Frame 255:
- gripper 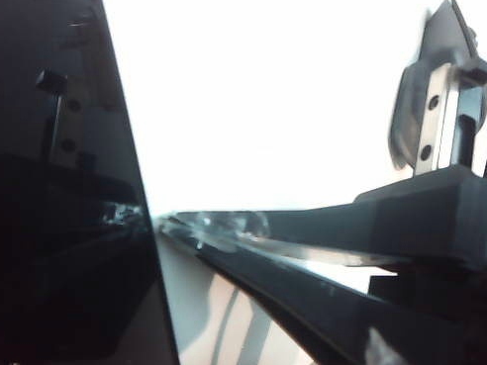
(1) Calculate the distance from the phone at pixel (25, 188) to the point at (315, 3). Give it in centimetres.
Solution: Approx. 13.2 cm.
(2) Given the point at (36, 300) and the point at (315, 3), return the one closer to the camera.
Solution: The point at (36, 300).
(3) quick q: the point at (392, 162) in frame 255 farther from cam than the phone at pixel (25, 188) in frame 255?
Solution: Yes.
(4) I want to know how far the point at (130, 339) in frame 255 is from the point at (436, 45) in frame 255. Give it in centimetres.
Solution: Approx. 27.0 cm.
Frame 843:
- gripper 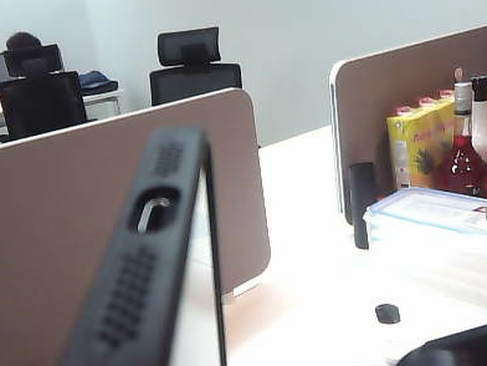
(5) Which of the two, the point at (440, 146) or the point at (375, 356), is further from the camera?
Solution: The point at (440, 146).
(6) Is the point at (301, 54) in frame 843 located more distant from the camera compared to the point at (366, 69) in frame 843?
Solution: Yes.
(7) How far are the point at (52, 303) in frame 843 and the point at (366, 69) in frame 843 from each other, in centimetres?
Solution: Approx. 69.1 cm.
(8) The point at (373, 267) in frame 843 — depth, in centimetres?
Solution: Approx. 100.2 cm.
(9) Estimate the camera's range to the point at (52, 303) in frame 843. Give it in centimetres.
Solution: Approx. 73.3 cm.
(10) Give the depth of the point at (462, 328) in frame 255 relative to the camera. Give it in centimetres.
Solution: Approx. 11.5 cm.
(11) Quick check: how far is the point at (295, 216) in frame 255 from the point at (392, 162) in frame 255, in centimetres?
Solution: Approx. 21.4 cm.
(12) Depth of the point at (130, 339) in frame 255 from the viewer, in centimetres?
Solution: Approx. 12.6 cm.
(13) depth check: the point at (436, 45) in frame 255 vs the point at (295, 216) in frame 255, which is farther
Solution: The point at (436, 45) in frame 255.
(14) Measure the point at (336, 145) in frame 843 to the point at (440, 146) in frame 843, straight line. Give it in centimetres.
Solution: Approx. 22.2 cm.
